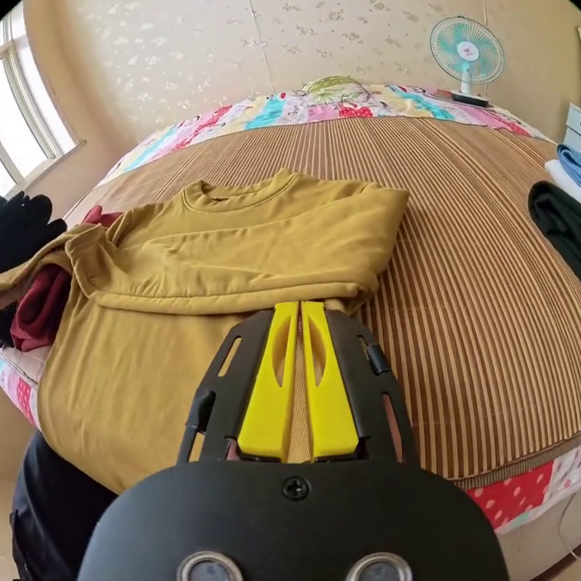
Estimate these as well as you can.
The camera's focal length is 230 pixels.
depth separation the spot at column 425, row 260 to the spot at column 274, row 125 (centimetres): 46.6
the spot at column 323, row 318 depth from viewpoint (centimetres): 10.6
the spot at column 404, row 342/the spot at column 352, row 244 closer to camera: spot at column 404, row 342
real distance the spot at column 143, row 366 to the spot at column 112, row 396 (centimetres): 5.1
